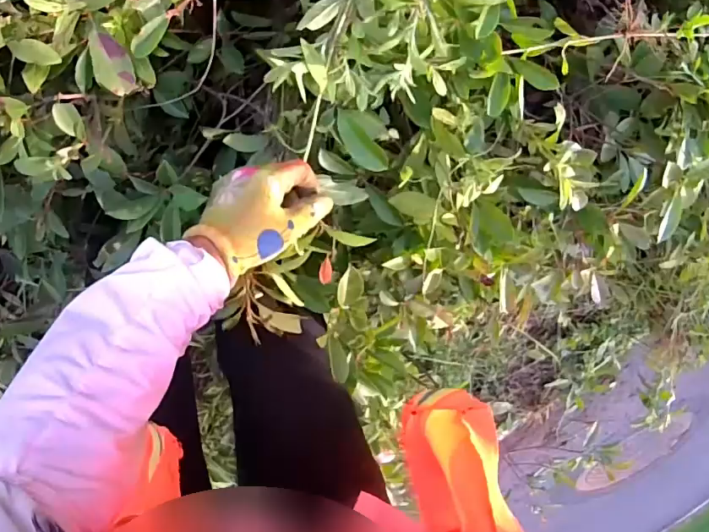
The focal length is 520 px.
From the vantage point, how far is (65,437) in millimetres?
268

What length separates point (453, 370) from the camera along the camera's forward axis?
1.201 meters

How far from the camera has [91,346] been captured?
0.315m

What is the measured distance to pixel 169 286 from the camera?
0.363m

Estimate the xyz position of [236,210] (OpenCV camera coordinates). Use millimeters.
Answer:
(-95, -43, 407)

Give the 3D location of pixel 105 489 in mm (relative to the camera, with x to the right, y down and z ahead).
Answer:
(-157, 150, 285)

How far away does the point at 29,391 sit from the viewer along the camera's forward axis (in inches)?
11.05

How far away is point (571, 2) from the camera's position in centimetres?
74.3

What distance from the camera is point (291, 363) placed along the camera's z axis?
0.524 meters

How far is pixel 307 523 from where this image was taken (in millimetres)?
277

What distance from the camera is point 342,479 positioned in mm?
515
